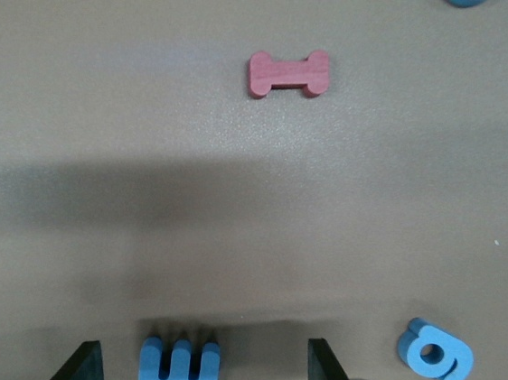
the blue letter at pixel (179, 366) side-to-side offset (cm; use signs: + is right):
-1.2
